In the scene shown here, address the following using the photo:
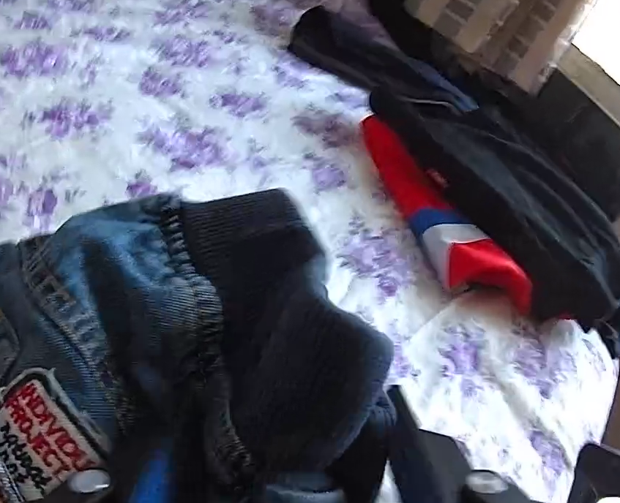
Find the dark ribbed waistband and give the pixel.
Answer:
(290,287)

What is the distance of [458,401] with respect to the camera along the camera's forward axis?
25.7 centimetres

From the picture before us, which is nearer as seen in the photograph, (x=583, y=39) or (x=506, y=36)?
(x=506, y=36)

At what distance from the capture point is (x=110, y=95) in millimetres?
309

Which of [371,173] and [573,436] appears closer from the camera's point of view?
[573,436]

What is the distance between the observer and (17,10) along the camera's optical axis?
345 mm

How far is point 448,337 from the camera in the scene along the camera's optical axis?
0.29 m

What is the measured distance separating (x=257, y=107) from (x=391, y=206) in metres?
0.15

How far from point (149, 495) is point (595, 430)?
0.38 metres

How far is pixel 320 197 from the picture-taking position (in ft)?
1.12

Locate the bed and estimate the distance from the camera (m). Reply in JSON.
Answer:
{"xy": [86, 97], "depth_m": 0.293}

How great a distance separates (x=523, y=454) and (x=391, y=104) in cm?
32.6

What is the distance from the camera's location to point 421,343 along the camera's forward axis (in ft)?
0.92

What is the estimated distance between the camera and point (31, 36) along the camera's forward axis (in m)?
0.32

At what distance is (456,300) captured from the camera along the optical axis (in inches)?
12.91

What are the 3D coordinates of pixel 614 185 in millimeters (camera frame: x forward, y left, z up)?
(727, -595, 140)

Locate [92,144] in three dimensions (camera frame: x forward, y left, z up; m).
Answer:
(0.263, 0.140, 0.072)

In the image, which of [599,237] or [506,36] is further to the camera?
[506,36]

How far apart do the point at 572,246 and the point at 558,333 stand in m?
0.08
